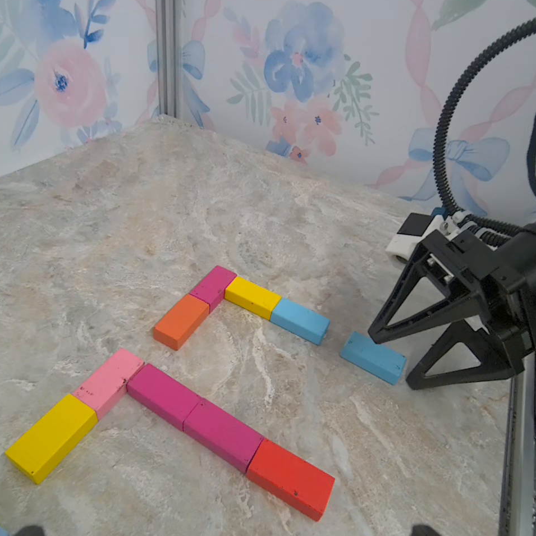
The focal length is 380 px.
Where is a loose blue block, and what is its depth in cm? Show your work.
Pixel: (369, 354)
Edges: (346, 343), (402, 372)
Span in pixels = sqrt((402 - 346)^2 + (372 - 343)^2) = 63 px
Real span ≈ 5.8 cm
Depth = focal length * real span / span in pixels = 380 * 5.8 / 63 = 35.0 cm
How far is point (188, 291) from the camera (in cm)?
43.2
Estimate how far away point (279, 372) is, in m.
0.364
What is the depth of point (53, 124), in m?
0.631
